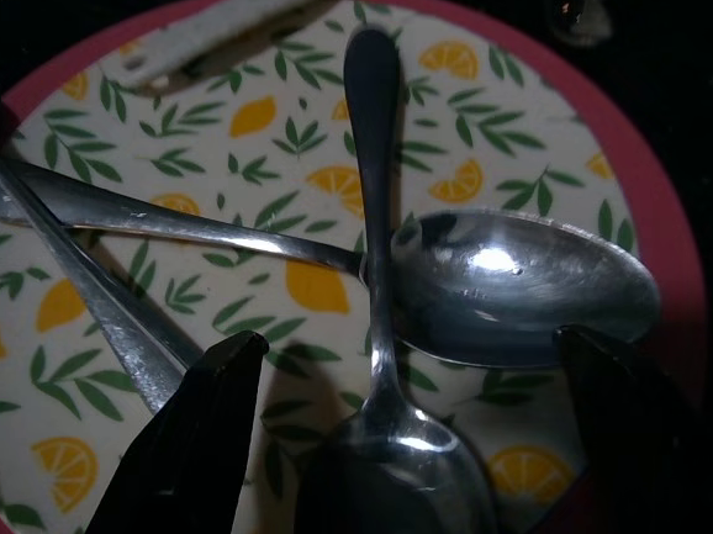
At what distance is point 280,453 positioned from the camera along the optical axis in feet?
0.365

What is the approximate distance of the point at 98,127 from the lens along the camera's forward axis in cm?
15.6

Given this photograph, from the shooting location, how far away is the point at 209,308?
128 mm

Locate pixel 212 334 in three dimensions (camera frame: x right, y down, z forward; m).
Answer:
(-0.036, 0.017, 0.124)

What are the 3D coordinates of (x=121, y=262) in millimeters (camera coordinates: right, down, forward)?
(-63, -1, 135)

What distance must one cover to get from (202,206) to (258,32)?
0.070m

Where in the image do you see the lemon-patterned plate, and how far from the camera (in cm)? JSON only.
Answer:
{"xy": [553, 143], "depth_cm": 14.4}

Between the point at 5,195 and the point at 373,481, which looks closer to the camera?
the point at 373,481

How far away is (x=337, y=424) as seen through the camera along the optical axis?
105 mm

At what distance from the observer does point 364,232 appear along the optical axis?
136mm

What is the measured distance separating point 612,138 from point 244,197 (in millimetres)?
105

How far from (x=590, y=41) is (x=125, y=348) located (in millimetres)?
168

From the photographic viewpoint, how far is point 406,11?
0.170 meters

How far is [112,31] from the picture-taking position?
174mm

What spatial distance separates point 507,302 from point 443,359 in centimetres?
2.0

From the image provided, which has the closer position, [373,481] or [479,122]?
[373,481]

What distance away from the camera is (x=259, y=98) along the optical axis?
160 mm
